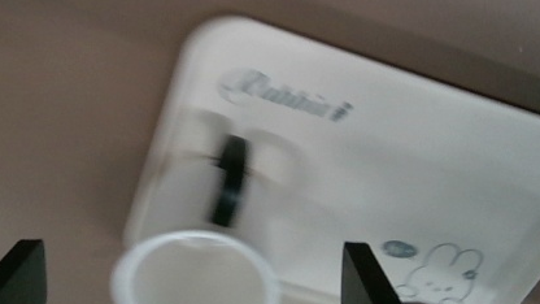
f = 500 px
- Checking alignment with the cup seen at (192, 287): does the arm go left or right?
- That's left.
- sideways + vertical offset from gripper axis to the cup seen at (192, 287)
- You'd move 0.5 inches left and 3.7 inches down.
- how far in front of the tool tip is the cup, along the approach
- About 6.6 inches, forward only.
